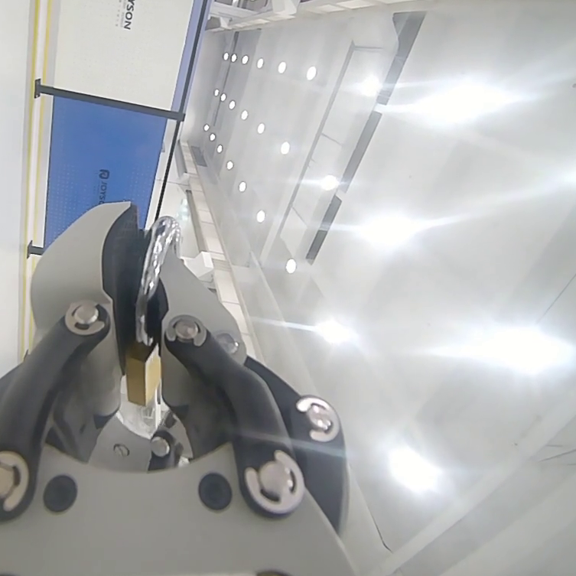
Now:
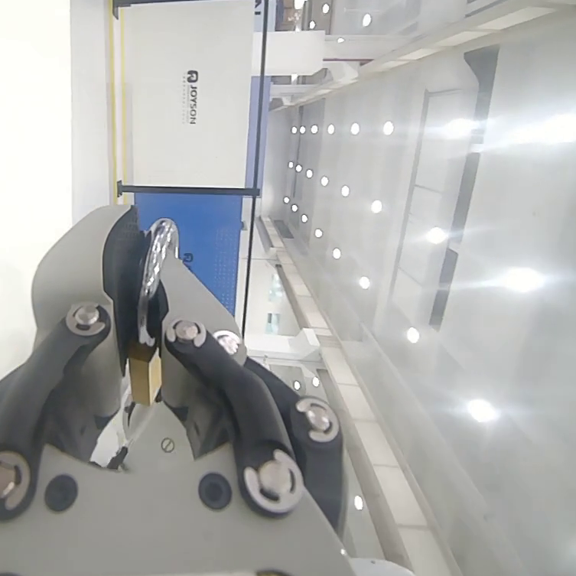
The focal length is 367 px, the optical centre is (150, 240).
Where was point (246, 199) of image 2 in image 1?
[170, 122]
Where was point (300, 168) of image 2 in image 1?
[224, 98]
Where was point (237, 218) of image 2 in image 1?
[159, 140]
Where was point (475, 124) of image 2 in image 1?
[385, 85]
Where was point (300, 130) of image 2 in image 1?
[231, 57]
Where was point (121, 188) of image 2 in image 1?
[39, 88]
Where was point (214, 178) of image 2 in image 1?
[141, 94]
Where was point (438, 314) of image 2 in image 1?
[315, 250]
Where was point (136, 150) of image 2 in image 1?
[60, 47]
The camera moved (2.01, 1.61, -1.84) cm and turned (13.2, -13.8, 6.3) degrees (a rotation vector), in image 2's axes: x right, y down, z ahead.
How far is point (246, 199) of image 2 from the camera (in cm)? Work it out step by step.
In image 1: (170, 122)
Lens distortion: small
Corrected for the turn = (170, 122) rotated by (-13.2, 13.8, -6.3) degrees = (250, 201)
Disparity in x = 250 - 246 = 4 px, too small to triangulate
Depth ≈ 305.3 cm
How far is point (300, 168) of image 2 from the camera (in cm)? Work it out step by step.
In image 1: (224, 98)
Lens distortion: small
Corrected for the turn = (224, 98) rotated by (-13.2, 13.8, -6.3) degrees = (302, 170)
Disparity in x = 302 - 300 = 2 px, too small to triangulate
Depth ≈ 824.6 cm
